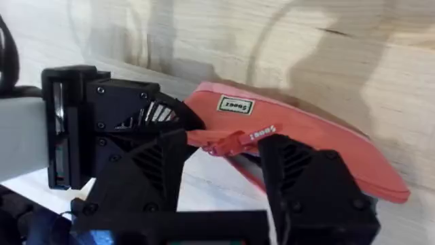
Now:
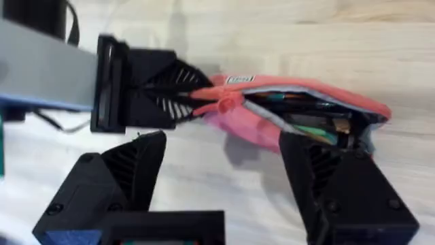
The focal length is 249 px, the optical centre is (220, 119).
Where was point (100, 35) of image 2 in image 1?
[44, 72]
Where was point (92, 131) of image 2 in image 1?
[50, 187]
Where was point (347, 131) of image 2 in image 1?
hidden
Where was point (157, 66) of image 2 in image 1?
[126, 110]
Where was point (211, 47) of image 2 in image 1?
[205, 41]
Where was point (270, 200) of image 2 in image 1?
hidden
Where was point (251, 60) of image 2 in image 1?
[254, 69]
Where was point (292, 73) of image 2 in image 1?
[301, 95]
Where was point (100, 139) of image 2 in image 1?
hidden
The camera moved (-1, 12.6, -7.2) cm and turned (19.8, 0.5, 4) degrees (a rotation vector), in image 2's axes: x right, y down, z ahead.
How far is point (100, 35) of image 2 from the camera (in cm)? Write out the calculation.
Same point in image 1: (44, 72)
Lens distortion: small
With the camera's turn undone = (44, 72) rotated by (-19.8, -0.5, -4) degrees = (40, 172)
Shift in y = 172 - 35 = 137 px
Pixels from centre = 172 - 119 = 53 px
Depth = (focal length * move down - pixels from centre * move ahead) / shift = (249 * 12.6 - 53 * (-7.2)) / 137 = (3137.4 - (-381.6)) / 137 = 3519 / 137 = 25.7 cm
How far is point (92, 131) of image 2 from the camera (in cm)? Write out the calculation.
Same point in image 1: (50, 187)
Lens distortion: small
With the camera's turn undone = (50, 187) rotated by (-19.8, -0.5, -4) degrees = (23, 310)
Shift in y = 310 - 131 = 179 px
Pixels from centre = 310 - 119 = 191 px
Depth = (focal length * move down - pixels from centre * move ahead) / shift = (249 * 12.6 - 191 * (-7.2)) / 179 = (3137.4 - (-1375.2)) / 179 = 4512.6 / 179 = 25.2 cm
